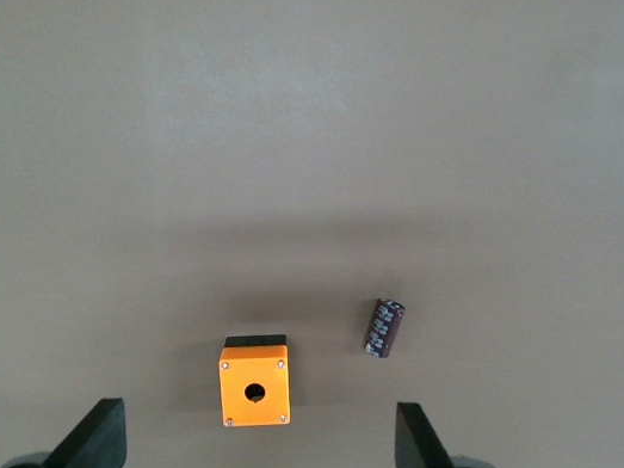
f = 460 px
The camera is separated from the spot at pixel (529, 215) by 53.7 cm.
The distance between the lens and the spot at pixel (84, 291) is 51.5 cm.
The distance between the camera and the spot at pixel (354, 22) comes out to 48.4 cm.
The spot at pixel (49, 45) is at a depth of 46.5 cm.
